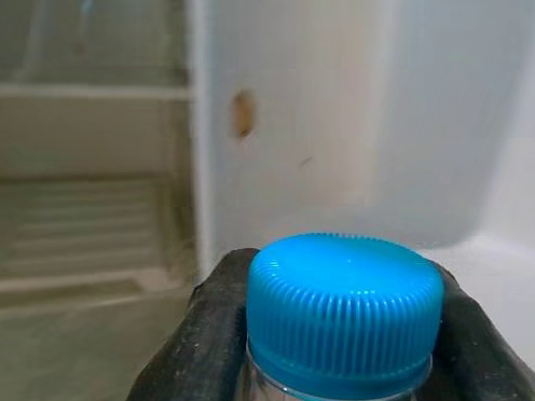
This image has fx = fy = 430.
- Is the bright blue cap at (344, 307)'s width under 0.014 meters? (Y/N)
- N.
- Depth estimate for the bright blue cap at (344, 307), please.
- 0.058 meters.
